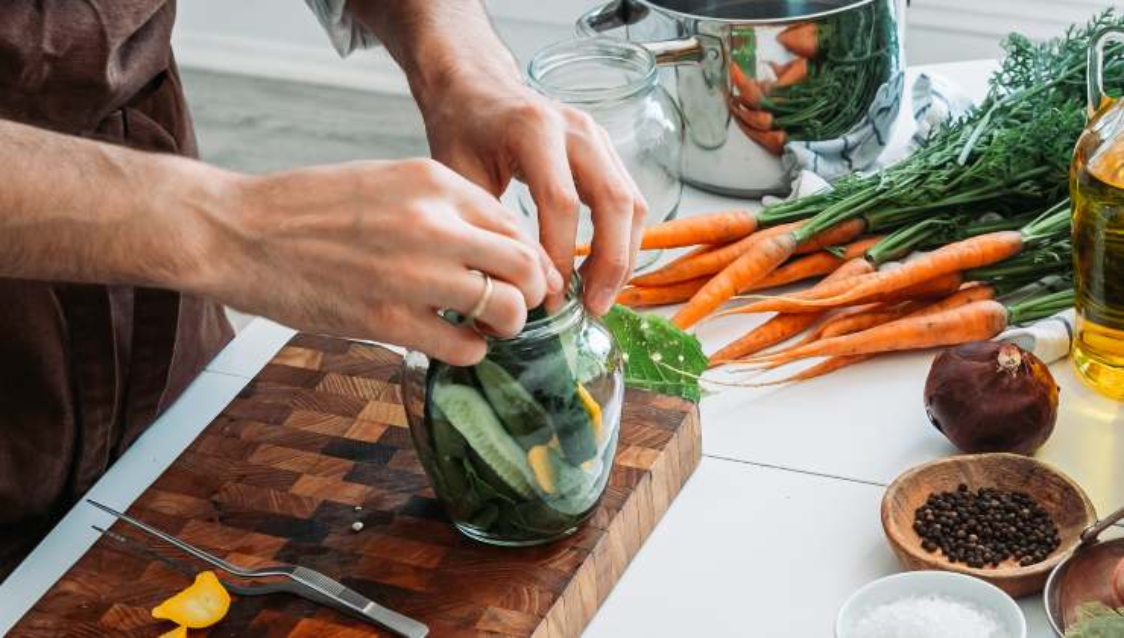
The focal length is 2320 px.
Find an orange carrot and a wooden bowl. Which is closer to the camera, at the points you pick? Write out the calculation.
Orange carrot: at (899, 274), depth ≈ 132.4 cm
Wooden bowl: at (977, 477), depth ≈ 115.9 cm
Comparison: 115.9 < 132.4
Answer: wooden bowl
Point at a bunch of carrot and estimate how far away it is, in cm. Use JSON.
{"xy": [871, 292], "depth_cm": 132.3}
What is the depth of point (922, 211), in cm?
137.8
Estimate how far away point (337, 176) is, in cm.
100.1
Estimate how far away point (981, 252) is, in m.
1.324
